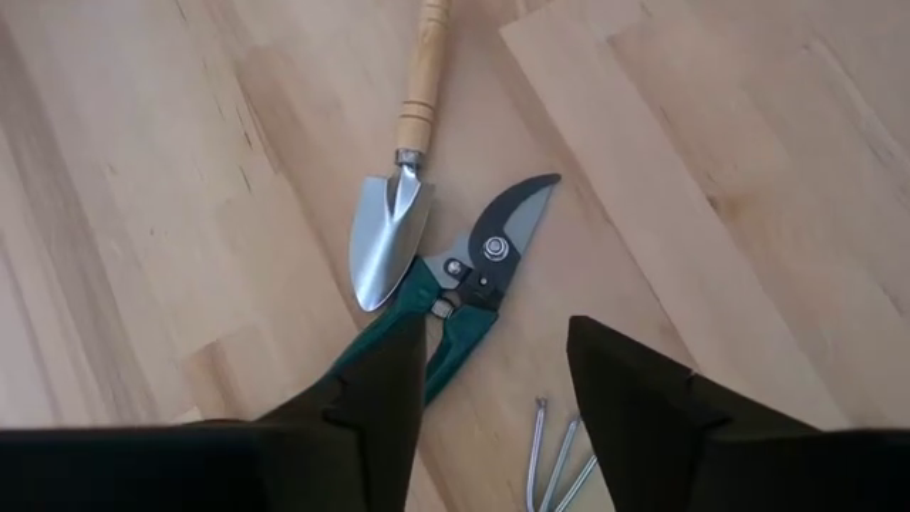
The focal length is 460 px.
(1) Which horizontal and vertical shift centers the end effector on the wooden-handled silver trowel seen at (400, 201)? In cm, please. A rough figure will do.
Solution: 4 cm left; 0 cm up
(2) Along the approach vector, what's the offset from the TCP to the wooden-handled silver trowel seen at (400, 201)? In cm, please. A rough figure will do.
Solution: ~13 cm
